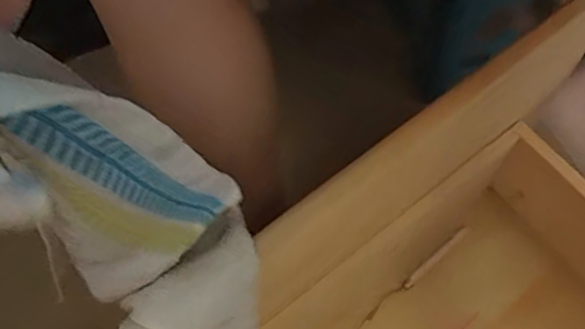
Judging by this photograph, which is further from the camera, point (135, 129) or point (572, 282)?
point (572, 282)

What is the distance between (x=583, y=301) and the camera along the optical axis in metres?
0.57

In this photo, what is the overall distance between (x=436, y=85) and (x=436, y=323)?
0.28m

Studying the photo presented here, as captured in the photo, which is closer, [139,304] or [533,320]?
[139,304]

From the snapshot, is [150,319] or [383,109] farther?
[383,109]

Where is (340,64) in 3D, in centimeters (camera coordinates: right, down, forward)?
(7.3, -14.7, 84.8)

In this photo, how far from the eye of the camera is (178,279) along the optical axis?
342 mm

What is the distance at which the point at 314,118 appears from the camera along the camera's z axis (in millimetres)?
854

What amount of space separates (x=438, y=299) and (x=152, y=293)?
350mm

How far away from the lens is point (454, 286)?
59.2cm

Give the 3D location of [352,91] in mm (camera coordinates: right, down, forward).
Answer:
(92, -108, 857)

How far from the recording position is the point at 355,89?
85.8 cm

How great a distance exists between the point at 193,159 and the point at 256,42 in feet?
0.56

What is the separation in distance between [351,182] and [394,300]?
0.872 feet

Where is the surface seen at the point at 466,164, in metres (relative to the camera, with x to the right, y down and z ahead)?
(0.166, 0.000, 0.529)

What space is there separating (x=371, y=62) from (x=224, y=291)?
1.909 feet

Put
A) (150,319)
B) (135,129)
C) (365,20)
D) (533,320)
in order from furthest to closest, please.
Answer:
(365,20)
(533,320)
(150,319)
(135,129)

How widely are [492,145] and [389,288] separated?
0.18 m

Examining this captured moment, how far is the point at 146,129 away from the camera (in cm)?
22.5

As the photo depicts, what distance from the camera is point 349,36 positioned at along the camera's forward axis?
2.768 feet

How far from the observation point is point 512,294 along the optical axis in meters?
0.58

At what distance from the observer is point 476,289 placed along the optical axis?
1.932 ft

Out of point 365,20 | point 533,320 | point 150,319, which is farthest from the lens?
point 365,20
